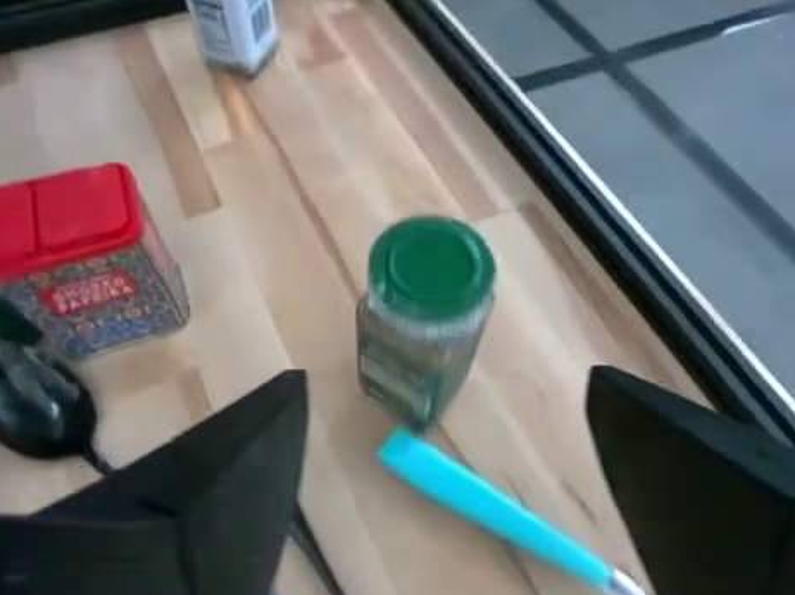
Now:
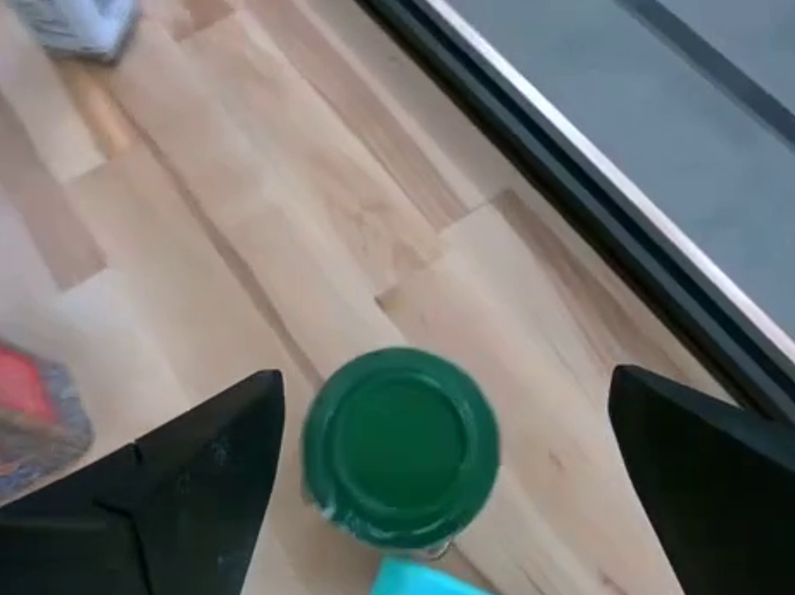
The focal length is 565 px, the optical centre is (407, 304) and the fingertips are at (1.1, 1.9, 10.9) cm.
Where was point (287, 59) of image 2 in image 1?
[379, 93]
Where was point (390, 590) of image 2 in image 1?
[395, 451]
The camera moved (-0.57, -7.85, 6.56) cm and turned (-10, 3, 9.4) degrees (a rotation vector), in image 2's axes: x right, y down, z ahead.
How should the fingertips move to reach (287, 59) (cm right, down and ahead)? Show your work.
Same point in image 1: (379, 93)
Lens distortion: small
With the camera's turn undone = (379, 93) rotated by (10, -3, -9.4) degrees = (300, -19)
Disparity in y = -19 - 59 = -78 px
Pixels from centre = -19 - 304 = -323 px
Depth = (focal length * move down - pixels from centre * move ahead) / disparity = (565 * (-7.85) - (-323) * 6.56) / (-78) = (-4435.25 - (-2118.88)) / (-78) = -2316.37 / (-78) = 29.7 cm
Right of the camera: about -6.4 cm
Down from the camera: about -13.0 cm
From the fingertips = (right, down, depth) - fingertips = (-6.4, -13.0, 29.7) - (1.1, 1.9, 10.9) = (-7.5, -14.9, 18.8) cm
Between the fingers? no
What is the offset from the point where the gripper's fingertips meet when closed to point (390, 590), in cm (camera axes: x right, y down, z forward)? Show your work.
Same point in image 1: (395, 451)
Lens distortion: small
With the camera's turn undone = (395, 451) rotated by (10, -3, -9.4) degrees = (382, 352)
Disparity in y = 352 - 590 = -238 px
Pixels from centre = 352 - 304 = 48 px
Depth = (focal length * move down - pixels from centre * move ahead) / disparity = (565 * (-7.85) - 48 * 6.56) / (-238) = (-4435.25 - 314.88) / (-238) = -4750.13 / (-238) = 20.0 cm
Right of the camera = (x - centre x) * depth / focal length = (390 - 407) * 20.0 / 565 = -0.6 cm
Down from the camera = (y - centre y) * depth / focal length = (590 - 304) * 20.0 / 565 = 10.1 cm
From the fingertips = (right, down, depth) - fingertips = (-0.6, 10.1, 20.0) - (1.1, 1.9, 10.9) = (-1.7, 8.2, 9.1) cm
Between the fingers? no
